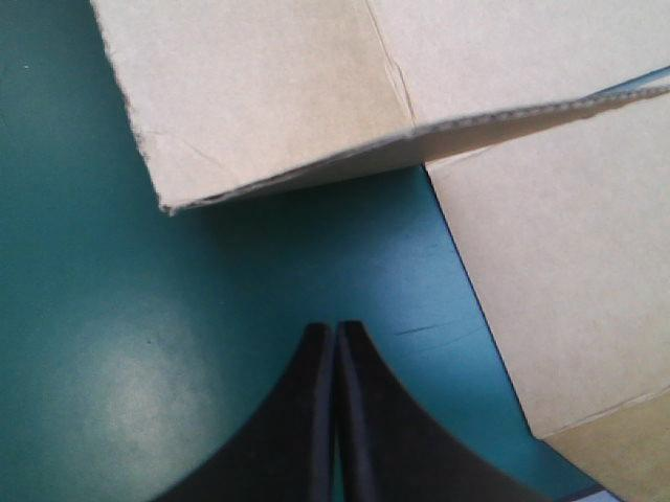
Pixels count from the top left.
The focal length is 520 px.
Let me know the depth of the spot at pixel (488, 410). 17.9 centimeters
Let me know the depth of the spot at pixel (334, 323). 18.4 centimeters
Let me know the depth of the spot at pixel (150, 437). 18.2 centimeters
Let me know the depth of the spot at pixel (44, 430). 18.4 centimeters
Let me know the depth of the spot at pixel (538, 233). 18.5 centimeters
